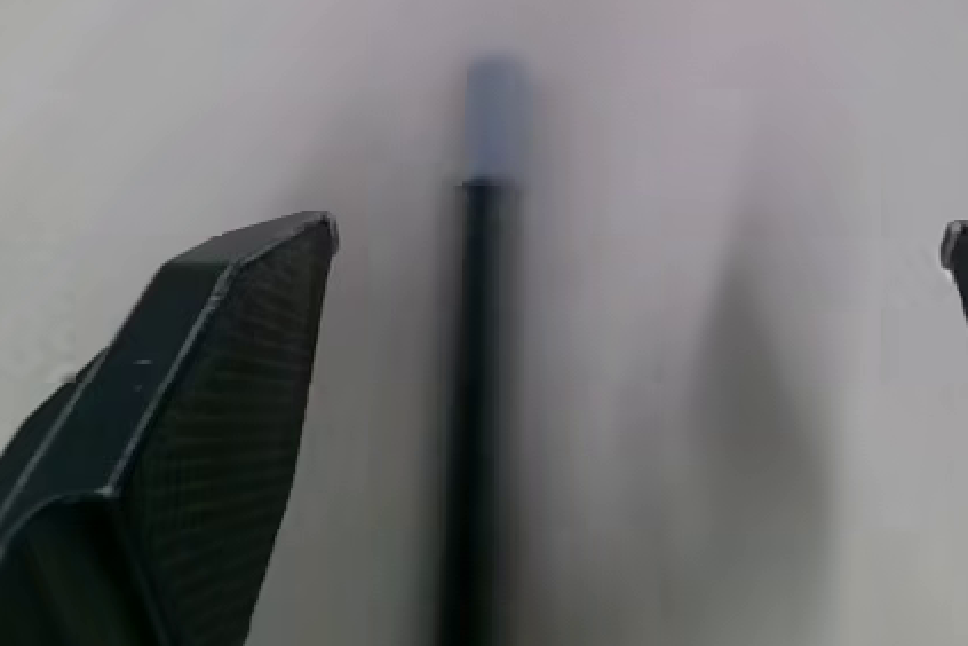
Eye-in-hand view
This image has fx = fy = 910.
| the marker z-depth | 12.3 centimeters |
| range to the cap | 15.4 centimeters |
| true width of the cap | 1.1 centimeters |
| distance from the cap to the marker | 5.5 centimeters |
